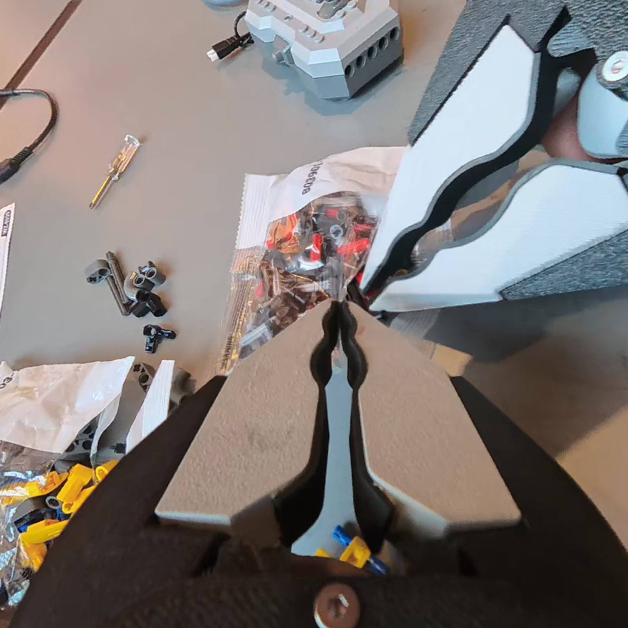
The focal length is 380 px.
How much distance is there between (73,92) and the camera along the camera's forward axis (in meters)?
0.363

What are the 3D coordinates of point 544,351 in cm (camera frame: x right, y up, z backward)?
(9.4, -1.6, -14.7)

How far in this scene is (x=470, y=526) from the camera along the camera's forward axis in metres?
0.059

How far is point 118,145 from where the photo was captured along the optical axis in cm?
30.7

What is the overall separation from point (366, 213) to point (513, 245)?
8.3 centimetres

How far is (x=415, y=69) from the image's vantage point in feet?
0.780

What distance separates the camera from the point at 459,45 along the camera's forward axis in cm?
11.6

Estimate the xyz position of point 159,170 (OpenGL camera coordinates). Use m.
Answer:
(-0.102, 0.096, -0.278)

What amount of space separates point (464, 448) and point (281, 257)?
143mm

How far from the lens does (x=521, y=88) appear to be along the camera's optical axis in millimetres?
104

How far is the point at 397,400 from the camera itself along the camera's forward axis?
8.5cm

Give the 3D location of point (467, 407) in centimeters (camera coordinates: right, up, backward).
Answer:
(3.5, -2.1, -8.2)

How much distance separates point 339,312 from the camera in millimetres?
128

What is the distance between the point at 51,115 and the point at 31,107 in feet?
0.151

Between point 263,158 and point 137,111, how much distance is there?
136 mm

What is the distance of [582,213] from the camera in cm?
9.8
